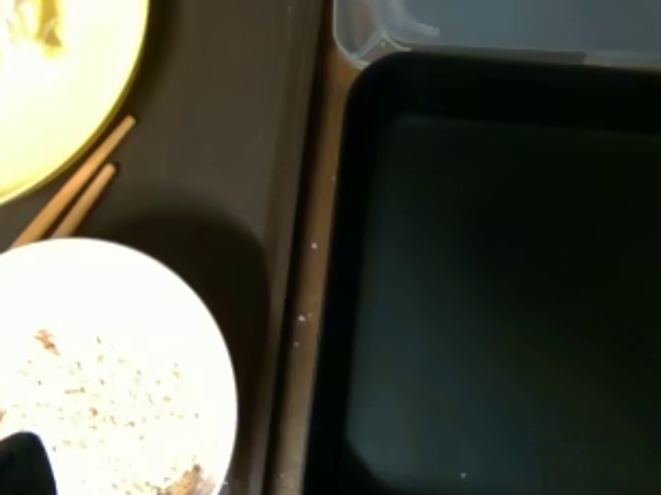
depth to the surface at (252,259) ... 29 cm
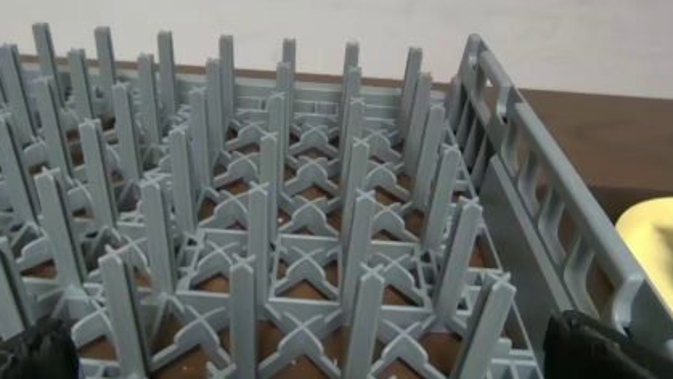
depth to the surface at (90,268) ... 32 cm
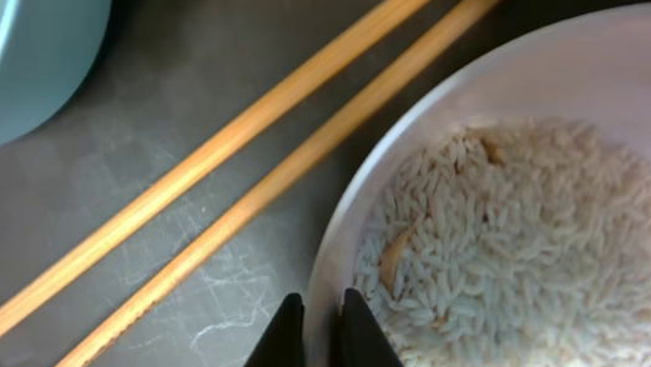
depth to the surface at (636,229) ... 11 cm
